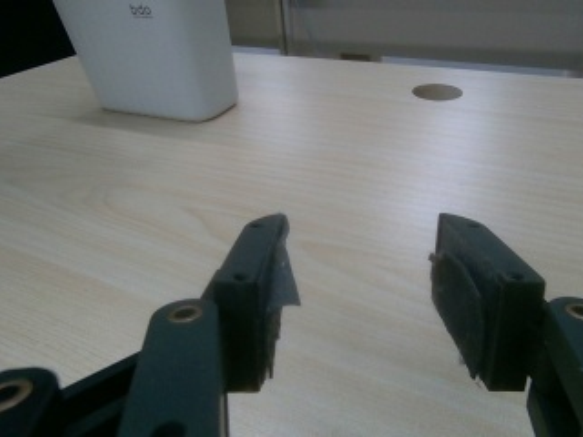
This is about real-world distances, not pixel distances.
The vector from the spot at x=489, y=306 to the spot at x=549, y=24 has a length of 159 centimeters.
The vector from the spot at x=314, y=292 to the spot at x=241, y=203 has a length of 9 centimeters.
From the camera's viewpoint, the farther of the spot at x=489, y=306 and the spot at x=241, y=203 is the spot at x=241, y=203.
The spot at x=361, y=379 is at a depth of 15 centimeters.
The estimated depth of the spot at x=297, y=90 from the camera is 42 centimeters.
